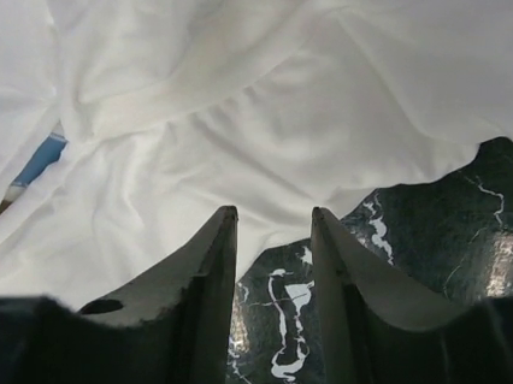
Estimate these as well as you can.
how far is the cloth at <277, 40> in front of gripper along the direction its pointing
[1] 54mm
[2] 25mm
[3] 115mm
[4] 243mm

[1] 54mm

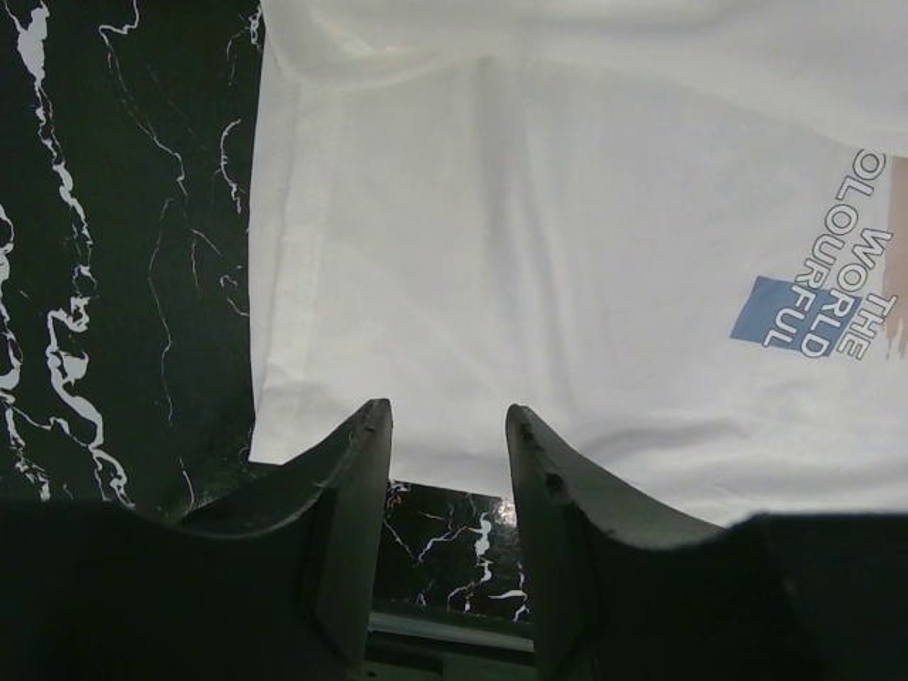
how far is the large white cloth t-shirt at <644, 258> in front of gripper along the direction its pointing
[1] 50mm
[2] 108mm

[2] 108mm

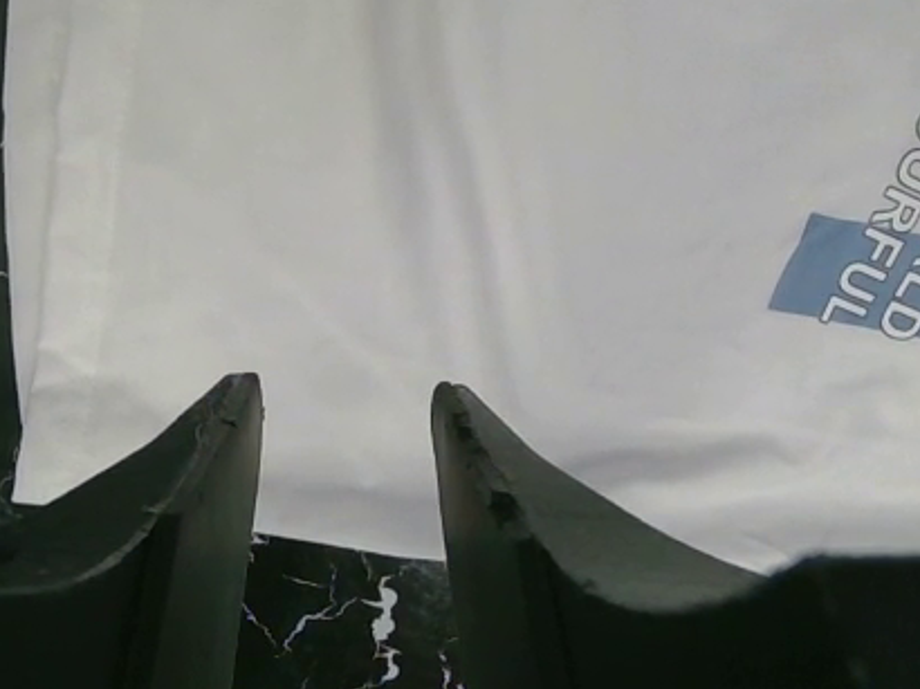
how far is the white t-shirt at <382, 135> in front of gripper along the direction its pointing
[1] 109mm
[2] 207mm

[1] 109mm

